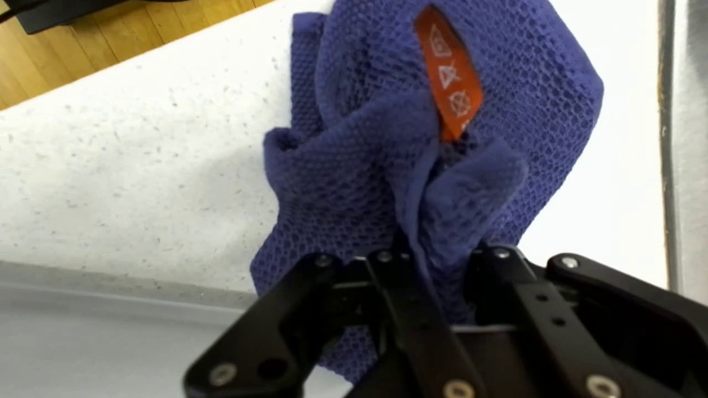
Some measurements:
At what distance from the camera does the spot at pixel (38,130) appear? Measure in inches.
Estimated at 7.3 in.
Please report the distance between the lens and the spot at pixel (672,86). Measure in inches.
Somewhere near 8.5 in.
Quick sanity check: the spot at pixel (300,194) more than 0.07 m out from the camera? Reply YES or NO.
YES
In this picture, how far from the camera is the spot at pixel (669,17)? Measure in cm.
About 20.1 cm.
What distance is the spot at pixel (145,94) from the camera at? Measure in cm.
18.5 cm or so.
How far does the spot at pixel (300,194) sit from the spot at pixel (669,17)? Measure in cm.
About 20.3 cm, straight-line.
